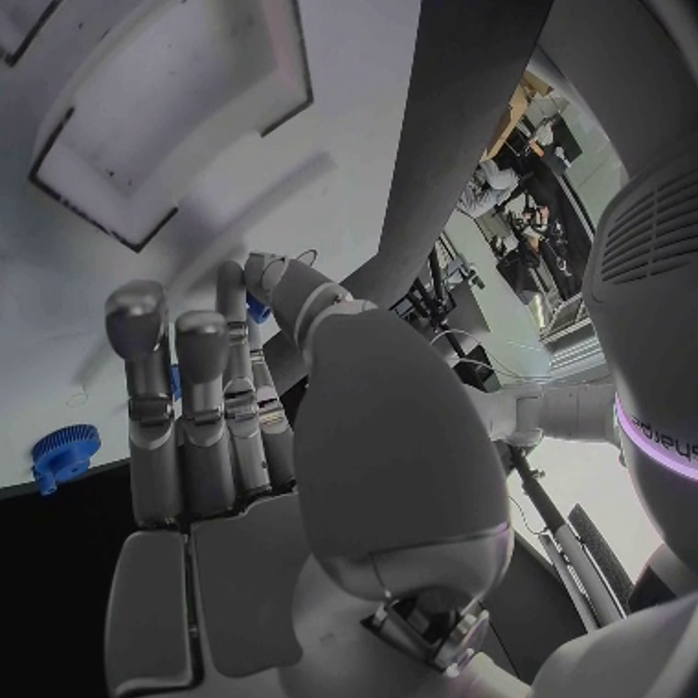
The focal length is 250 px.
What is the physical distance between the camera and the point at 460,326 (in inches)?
60.03

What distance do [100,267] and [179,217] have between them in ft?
0.120

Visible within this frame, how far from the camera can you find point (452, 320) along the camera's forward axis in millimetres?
1482

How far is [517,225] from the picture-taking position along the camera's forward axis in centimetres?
230.3

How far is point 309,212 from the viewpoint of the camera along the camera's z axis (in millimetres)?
131

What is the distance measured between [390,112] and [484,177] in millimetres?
2666

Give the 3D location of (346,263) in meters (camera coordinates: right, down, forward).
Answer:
(-0.002, -0.066, 0.231)

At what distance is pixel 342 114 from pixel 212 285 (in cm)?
9.6

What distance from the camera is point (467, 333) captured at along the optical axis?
1.501 meters

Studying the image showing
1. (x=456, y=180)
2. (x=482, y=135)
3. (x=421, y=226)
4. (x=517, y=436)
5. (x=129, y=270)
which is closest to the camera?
(x=129, y=270)

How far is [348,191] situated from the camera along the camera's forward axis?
14.1 centimetres

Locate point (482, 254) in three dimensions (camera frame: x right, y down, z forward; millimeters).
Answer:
(1700, -940, 2822)

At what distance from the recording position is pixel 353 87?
0.083 metres

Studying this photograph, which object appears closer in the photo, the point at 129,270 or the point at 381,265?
the point at 129,270

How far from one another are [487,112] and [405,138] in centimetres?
11.0

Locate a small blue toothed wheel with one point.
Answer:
(65, 450)

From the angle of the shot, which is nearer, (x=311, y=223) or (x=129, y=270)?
(x=129, y=270)

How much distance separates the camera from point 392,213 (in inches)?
8.74
